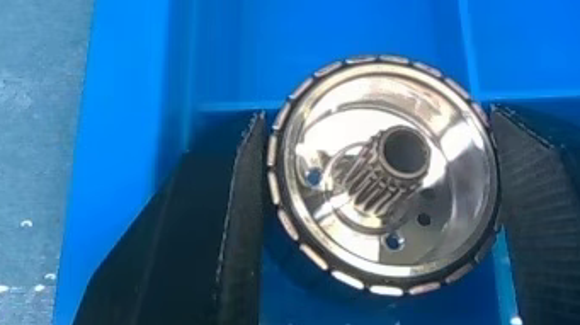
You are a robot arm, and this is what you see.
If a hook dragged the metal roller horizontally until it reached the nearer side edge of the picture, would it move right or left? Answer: right
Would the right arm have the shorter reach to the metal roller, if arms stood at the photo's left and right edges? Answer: yes
